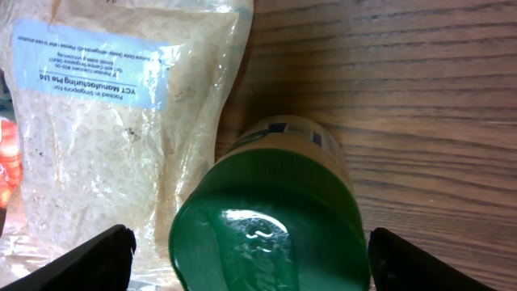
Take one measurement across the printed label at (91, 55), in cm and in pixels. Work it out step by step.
Real span ≈ 3.2 cm
Endpoints: (84, 98), (95, 32)
Apparent span = √((95 − 84)² + (98 − 32)²) = 67 px
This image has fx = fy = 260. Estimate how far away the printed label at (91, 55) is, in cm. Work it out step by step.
Depth = focal length × real span / apparent span = 260 × 3.2 / 67 = 12.4 cm
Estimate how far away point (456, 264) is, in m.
0.160
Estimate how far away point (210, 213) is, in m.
0.077
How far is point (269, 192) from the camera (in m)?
0.074
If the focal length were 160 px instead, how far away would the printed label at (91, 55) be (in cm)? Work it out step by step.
Depth = focal length × real span / apparent span = 160 × 3.2 / 67 = 7.6 cm
